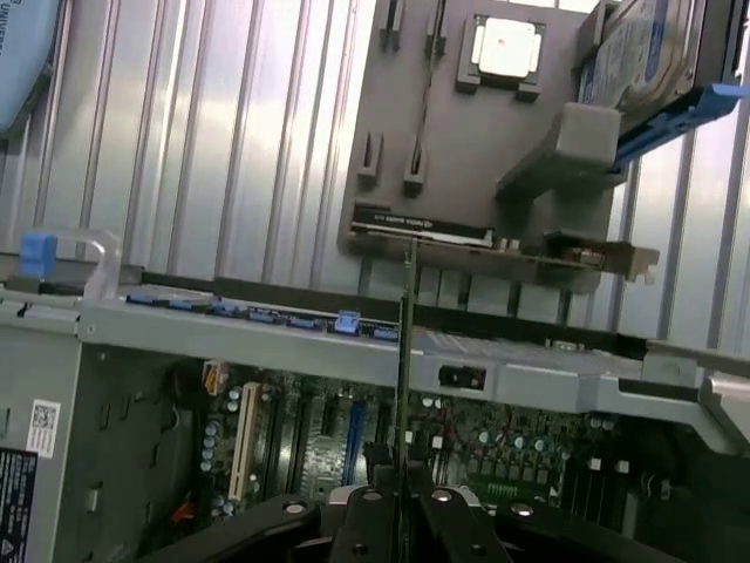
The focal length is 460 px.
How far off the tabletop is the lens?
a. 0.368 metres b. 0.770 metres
a. 0.368 metres
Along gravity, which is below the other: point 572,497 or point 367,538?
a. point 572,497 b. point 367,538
a. point 572,497
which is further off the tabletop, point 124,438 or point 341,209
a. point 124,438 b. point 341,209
a. point 124,438
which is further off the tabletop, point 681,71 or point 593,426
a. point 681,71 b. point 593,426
a. point 681,71
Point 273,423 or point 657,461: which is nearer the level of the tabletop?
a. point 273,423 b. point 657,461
a. point 273,423
